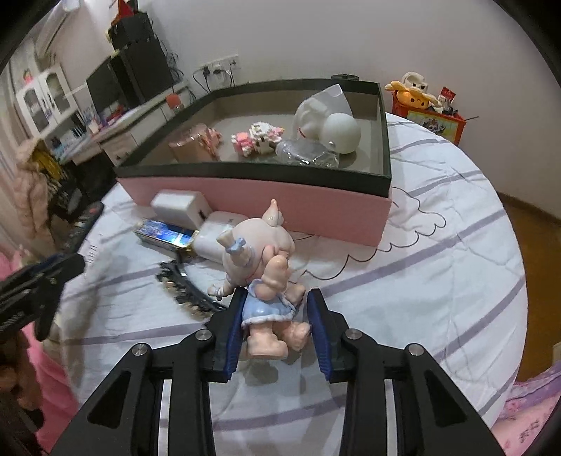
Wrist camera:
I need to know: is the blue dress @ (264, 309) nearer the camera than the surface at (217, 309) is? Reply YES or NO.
YES
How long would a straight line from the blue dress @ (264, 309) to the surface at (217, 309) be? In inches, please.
2.0 in
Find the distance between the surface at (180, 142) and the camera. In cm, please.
18.8 cm
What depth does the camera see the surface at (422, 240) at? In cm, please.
13.6 cm
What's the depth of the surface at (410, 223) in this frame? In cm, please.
14.7 cm
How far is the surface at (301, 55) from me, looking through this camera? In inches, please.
29.8 in
